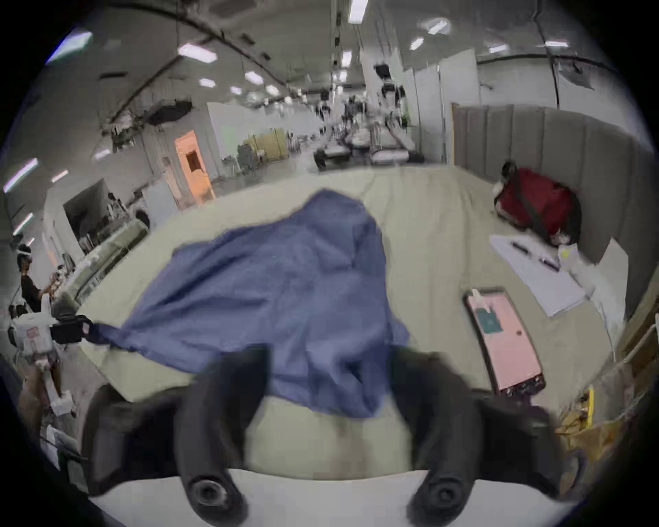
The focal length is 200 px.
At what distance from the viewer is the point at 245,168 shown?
6.010m

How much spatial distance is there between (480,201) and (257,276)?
0.636 metres

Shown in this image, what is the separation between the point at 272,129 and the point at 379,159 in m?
6.404

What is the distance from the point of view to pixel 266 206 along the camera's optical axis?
70.8 cm

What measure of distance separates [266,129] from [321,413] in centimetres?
856.5

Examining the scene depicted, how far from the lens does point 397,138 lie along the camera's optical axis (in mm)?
2061

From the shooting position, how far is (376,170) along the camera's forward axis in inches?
35.84

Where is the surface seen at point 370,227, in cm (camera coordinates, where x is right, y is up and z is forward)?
(8.3, 7.4, 38.3)

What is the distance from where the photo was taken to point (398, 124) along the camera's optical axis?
193.0 cm

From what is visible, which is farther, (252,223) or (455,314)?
(252,223)

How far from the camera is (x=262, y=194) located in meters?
0.887

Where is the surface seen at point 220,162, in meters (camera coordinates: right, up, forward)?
(-3.890, 3.594, 5.635)

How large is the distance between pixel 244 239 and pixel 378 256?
13.11 inches

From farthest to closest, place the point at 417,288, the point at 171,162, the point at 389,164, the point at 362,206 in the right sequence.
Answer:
1. the point at 171,162
2. the point at 389,164
3. the point at 362,206
4. the point at 417,288

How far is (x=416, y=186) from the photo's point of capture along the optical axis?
62.1cm

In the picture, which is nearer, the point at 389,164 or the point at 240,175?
the point at 389,164

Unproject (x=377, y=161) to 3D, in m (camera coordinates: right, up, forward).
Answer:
(0.598, 1.277, 2.183)

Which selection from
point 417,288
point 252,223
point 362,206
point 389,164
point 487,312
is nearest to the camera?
point 487,312

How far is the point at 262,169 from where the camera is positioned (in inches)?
229.18

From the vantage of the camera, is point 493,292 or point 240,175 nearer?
point 493,292

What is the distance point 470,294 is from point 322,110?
3.879 m

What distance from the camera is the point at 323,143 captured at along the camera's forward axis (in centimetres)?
334.5

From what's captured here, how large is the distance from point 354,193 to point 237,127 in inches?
334.29
